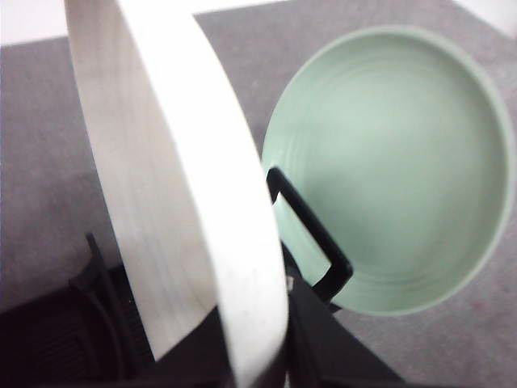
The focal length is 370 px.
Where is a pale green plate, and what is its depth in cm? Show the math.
Location: (396, 169)
Endpoints: (335, 41), (461, 288)
Size in the image = √((461 - 335)² + (288 - 41)²) = 277 px
Real size ≈ 19.0 cm
Depth = focal length · real size / size in the image = 370 · 19.0 / 277 = 25.4 cm
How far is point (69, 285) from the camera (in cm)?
27.3
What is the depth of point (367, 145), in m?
0.288
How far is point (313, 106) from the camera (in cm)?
31.2
